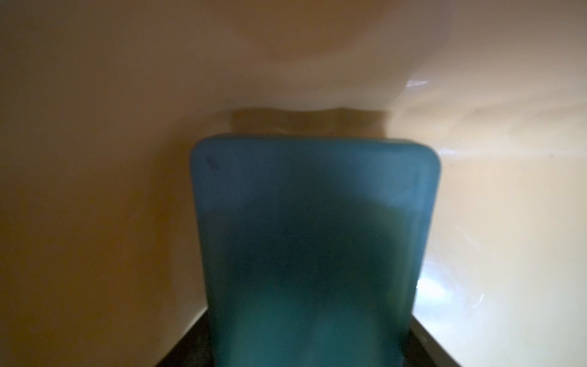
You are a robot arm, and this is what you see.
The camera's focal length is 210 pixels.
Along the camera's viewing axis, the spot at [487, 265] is 0.095 metres out.
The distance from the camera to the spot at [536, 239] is 0.090 metres.
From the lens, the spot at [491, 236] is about 0.091 metres away.
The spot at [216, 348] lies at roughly 0.069 metres from the camera.
